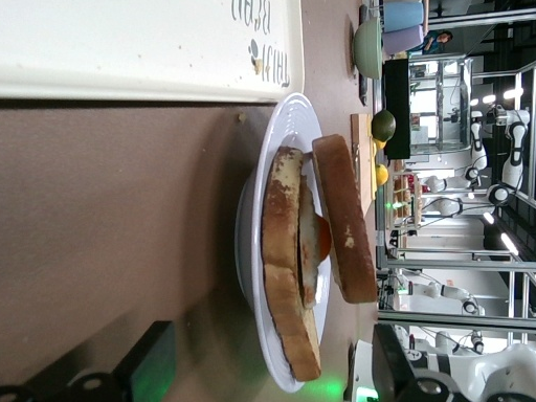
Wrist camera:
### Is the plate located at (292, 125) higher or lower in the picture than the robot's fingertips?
higher

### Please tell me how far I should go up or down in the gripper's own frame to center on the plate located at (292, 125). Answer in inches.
up by 4.1 in

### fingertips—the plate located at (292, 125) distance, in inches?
7.0 in

